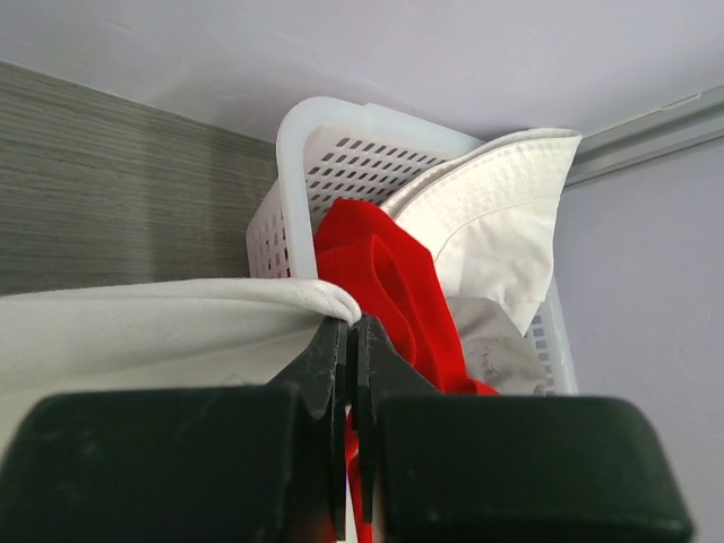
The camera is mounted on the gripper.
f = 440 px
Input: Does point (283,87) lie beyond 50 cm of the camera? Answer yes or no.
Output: no
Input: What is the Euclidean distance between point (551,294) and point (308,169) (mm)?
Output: Approximately 235 mm.
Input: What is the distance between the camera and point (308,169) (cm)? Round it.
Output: Around 26 cm.
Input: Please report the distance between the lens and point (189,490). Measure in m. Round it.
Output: Around 0.03 m.
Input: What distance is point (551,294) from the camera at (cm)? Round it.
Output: 37 cm.
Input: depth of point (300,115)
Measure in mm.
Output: Its depth is about 211 mm.
